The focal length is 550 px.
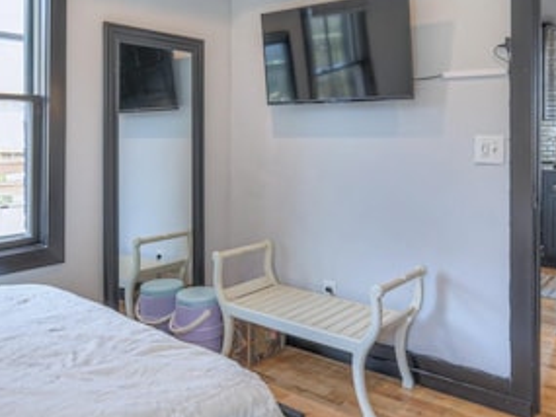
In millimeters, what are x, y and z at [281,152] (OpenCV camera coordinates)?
(23, -346, 3292)

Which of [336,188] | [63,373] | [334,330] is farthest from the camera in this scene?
[336,188]

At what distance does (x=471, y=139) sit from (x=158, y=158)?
167cm

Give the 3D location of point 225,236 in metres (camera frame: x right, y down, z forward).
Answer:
(-0.34, 0.16, 3.58)

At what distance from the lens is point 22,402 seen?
4.62 feet

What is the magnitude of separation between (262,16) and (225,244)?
1.44 metres

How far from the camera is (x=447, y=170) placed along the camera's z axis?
2.68 metres

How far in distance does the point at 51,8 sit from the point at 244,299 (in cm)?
175

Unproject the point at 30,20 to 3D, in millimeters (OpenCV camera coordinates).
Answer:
(-1166, -890, 2502)

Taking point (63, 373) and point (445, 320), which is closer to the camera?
point (63, 373)

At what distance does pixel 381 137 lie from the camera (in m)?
2.89

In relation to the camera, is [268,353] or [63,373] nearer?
[63,373]

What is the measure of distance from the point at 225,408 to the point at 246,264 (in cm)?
208

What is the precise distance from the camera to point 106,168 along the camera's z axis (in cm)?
280

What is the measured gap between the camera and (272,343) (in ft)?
10.7

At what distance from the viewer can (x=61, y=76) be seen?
8.42ft

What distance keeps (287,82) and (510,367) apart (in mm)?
1791

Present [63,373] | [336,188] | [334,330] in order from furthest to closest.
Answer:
[336,188] > [334,330] > [63,373]

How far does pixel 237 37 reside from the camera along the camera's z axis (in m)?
3.39

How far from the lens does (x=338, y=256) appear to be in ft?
10.3

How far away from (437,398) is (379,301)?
0.68 metres

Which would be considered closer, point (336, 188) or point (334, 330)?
point (334, 330)

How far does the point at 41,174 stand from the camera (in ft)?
8.57
